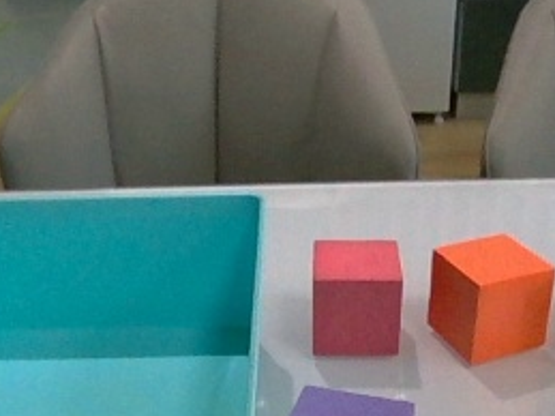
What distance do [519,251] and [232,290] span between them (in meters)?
0.196

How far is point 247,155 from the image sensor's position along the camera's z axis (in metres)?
1.036

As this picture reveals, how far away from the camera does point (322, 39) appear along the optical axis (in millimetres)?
1023

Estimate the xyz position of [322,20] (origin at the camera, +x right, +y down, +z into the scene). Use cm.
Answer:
(5.3, -21.6, 102.8)

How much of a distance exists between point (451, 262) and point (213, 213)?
0.525 feet

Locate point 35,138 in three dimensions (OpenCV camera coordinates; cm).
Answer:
(-26.9, -7.6, 97.5)

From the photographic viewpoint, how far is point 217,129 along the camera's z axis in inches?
41.20

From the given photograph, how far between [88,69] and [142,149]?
108mm

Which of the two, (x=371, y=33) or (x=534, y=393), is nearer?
(x=534, y=393)

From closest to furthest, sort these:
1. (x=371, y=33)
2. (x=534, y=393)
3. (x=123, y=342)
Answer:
(x=534, y=393) < (x=123, y=342) < (x=371, y=33)

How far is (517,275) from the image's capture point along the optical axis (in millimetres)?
545

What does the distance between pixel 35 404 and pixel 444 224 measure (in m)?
0.400

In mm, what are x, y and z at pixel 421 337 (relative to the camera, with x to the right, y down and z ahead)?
(101, 92, 596)

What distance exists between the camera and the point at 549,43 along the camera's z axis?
40.26 inches

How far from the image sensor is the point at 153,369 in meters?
0.563

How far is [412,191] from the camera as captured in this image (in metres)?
0.838

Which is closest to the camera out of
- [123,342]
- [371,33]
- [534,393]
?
[534,393]

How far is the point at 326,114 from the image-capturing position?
100.3 centimetres

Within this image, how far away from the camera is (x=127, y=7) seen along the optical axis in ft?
3.413

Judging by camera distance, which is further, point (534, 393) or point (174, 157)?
point (174, 157)

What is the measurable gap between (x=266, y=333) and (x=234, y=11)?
21.52 inches

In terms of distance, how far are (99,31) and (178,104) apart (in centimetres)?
12.3
